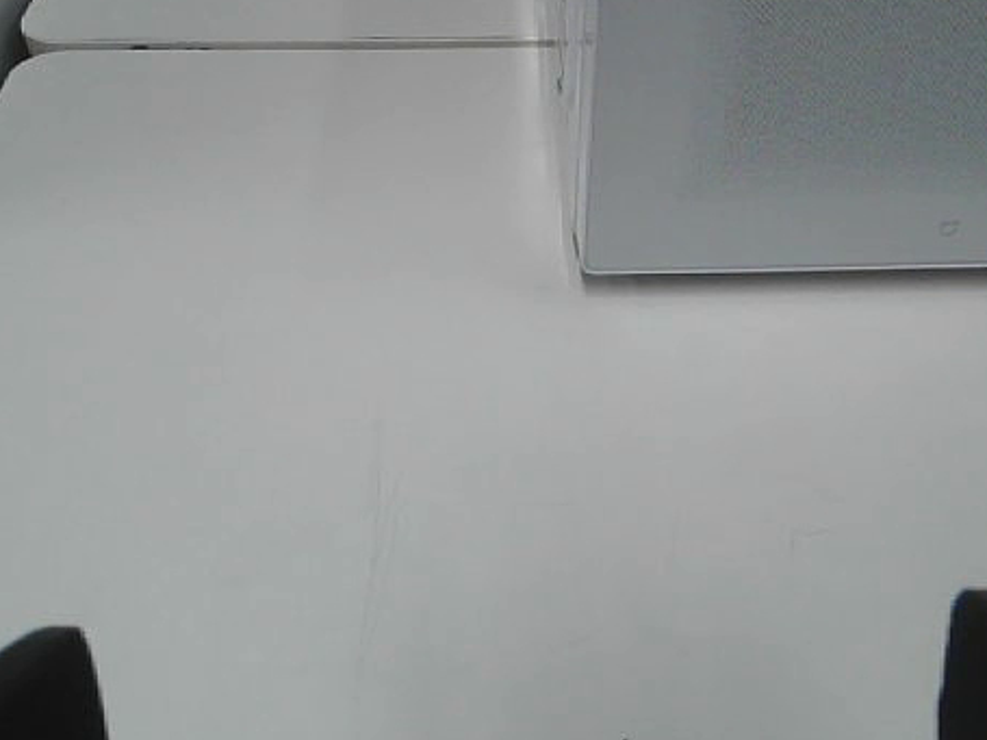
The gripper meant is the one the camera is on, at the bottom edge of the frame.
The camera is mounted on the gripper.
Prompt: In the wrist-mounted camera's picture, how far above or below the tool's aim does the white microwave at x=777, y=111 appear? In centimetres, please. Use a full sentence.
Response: In the wrist view, the vertical jog that puts the tool tip in line with the white microwave is 3.4 centimetres up.

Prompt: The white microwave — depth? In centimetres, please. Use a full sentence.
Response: The camera's distance to the white microwave comes out to 46.2 centimetres.

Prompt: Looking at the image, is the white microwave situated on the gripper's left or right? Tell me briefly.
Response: The white microwave is positioned to the gripper's right.

